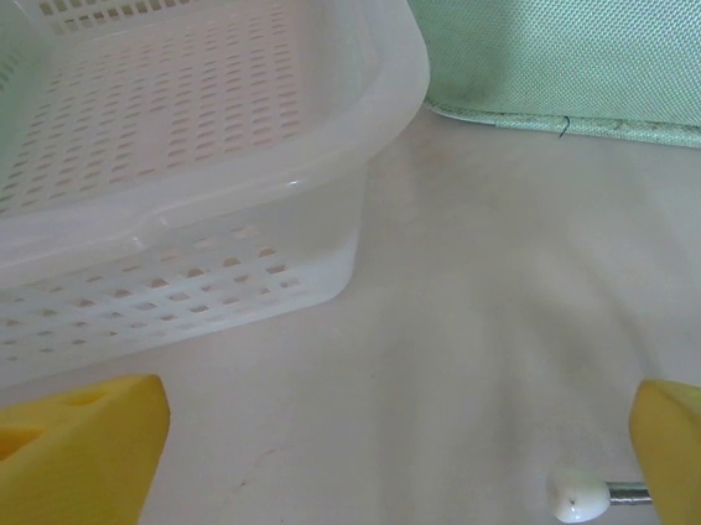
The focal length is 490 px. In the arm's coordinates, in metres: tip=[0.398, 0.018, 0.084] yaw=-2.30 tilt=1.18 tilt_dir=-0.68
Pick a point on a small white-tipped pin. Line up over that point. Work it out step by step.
Small white-tipped pin: at (581, 497)
Where the gripper would land: (430, 488)
Gap right in the picture: about 0.040 m
Gap up in the picture: about -0.007 m
Picture right, in the arm's axes = (cos(yaw), sin(yaw)) = (cos(-2.30), sin(-2.30)) = (-0.666, -0.746)
Picture up, in the arm's axes = (-sin(yaw), cos(yaw)) = (0.746, -0.666)
Move = gap right * picture right + gap up * picture up = 0.040 * (-0.666, -0.746) + (-0.007) * (0.746, -0.666) = (-0.032, -0.025) m
Goal = tip + move = (0.398, 0.018) + (-0.032, -0.025) = (0.366, -0.007) m
Distance to move = sqrt((-0.032)^2 + (-0.025)^2) = 0.041 m
Lined up to begin with (within 0.02 m)? 0.041 >= 0.02, so no
